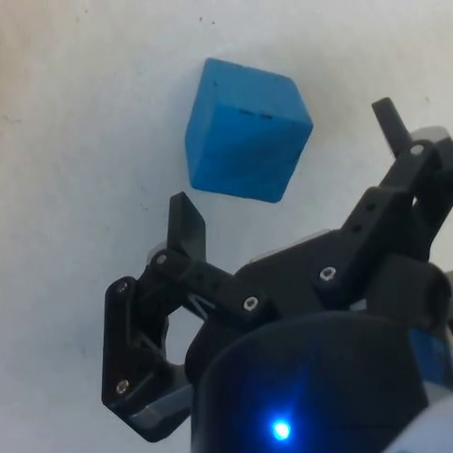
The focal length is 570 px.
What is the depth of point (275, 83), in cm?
29.7
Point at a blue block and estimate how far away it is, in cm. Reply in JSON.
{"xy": [246, 131], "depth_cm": 27.0}
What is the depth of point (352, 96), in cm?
32.1
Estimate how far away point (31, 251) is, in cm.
37.1
